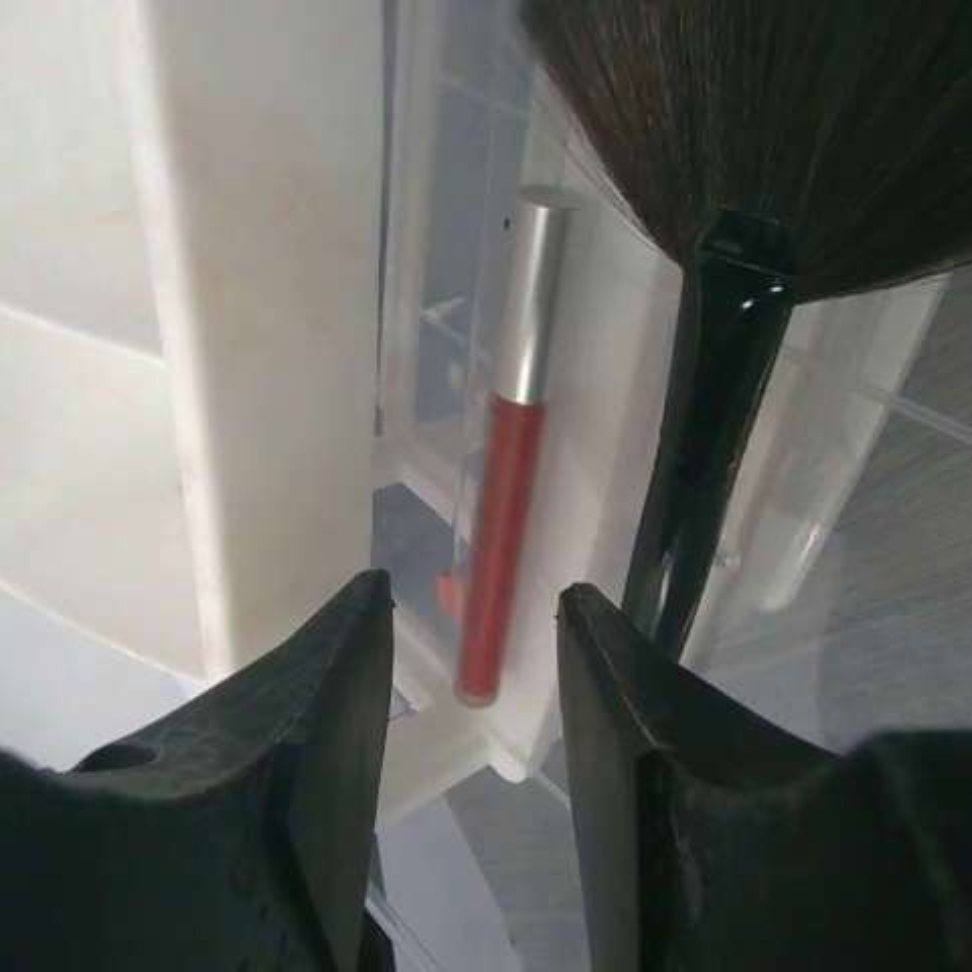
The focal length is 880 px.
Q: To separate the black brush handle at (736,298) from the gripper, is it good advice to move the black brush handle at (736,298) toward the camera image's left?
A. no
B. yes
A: A
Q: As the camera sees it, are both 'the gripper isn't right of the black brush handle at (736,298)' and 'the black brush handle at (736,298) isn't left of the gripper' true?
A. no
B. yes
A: B
